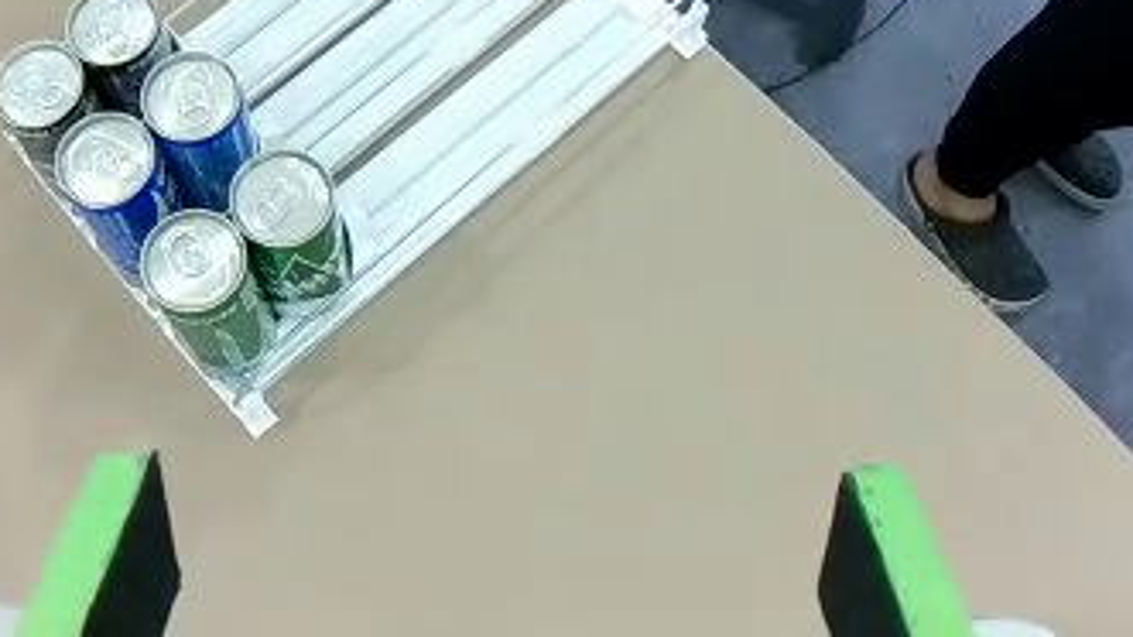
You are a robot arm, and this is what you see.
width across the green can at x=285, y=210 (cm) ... 4.5
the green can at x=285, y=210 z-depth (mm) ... 591
